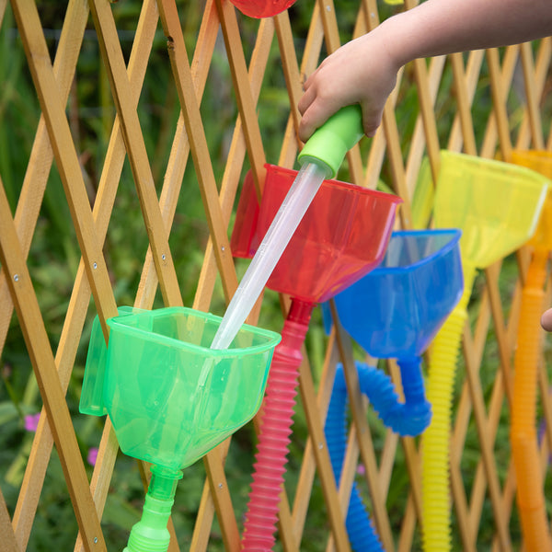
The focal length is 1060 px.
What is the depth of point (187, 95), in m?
0.849
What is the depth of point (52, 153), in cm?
78.1
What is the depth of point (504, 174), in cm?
102.7
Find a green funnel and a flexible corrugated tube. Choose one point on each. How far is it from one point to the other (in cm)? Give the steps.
Green funnel: at (172, 396), depth ≈ 73.9 cm
Flexible corrugated tube: at (527, 410), depth ≈ 112.3 cm
Offset in the image plane ≈ 34.3 cm
Depth offset = 112.3 - 73.9 = 38.4 cm
Straight-line distance = sqrt(offset in the image plane^2 + depth offset^2) = sqrt(34.3^2 + 38.4^2) = 51.5 cm
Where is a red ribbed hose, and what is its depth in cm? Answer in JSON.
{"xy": [275, 432], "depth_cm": 87.4}
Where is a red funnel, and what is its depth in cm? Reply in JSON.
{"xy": [308, 281], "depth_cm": 86.0}
